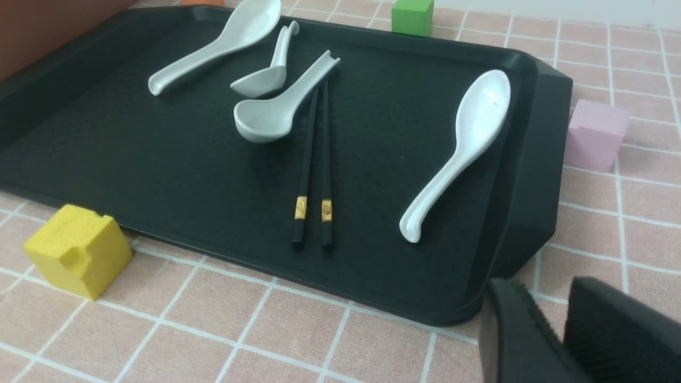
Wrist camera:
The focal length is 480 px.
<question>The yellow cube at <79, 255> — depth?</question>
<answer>26.6 cm</answer>
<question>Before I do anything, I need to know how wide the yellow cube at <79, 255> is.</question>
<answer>5.4 cm</answer>
